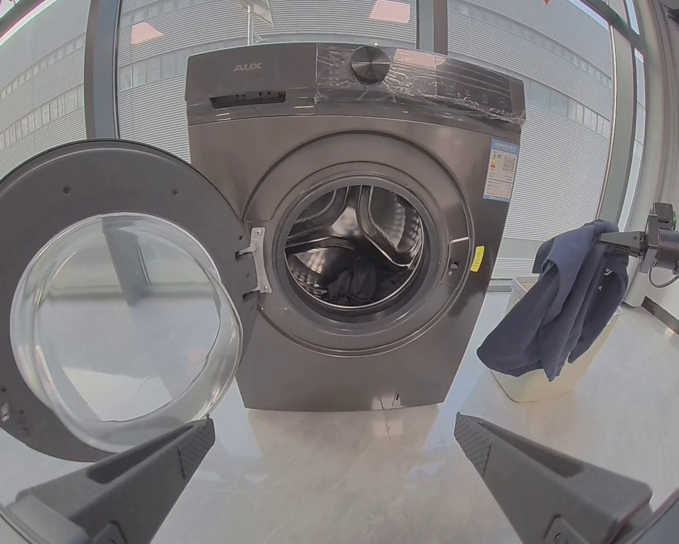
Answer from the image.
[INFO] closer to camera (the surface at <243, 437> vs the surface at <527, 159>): The surface at <243, 437>
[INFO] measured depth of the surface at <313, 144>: 39.1 cm
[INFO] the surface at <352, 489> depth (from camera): 47.1 cm
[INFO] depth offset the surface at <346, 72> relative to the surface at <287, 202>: -9.6 cm
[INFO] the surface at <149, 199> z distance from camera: 25.6 cm
